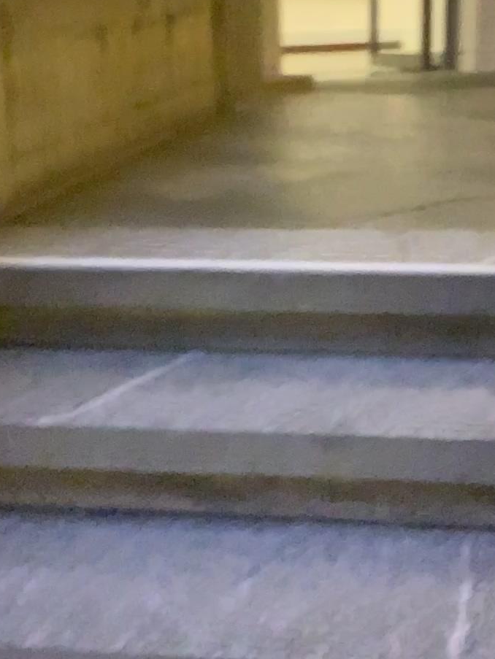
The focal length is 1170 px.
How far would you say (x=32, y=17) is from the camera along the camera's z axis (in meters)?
2.62

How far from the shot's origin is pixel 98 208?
8.41 feet

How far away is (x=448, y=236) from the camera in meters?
2.07

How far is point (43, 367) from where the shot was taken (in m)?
1.93

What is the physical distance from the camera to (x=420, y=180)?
272 cm

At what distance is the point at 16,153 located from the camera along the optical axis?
99.0 inches

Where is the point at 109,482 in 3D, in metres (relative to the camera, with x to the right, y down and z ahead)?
(-0.20, 0.22, 1.75)

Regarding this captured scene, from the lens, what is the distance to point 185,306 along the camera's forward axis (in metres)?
1.96

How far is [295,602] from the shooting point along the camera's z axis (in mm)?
1482

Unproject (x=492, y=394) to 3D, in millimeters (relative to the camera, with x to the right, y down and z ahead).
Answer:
(365, 97, 1745)

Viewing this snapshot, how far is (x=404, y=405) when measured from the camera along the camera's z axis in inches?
67.7

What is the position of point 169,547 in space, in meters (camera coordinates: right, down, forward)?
(-0.11, 0.30, 1.64)
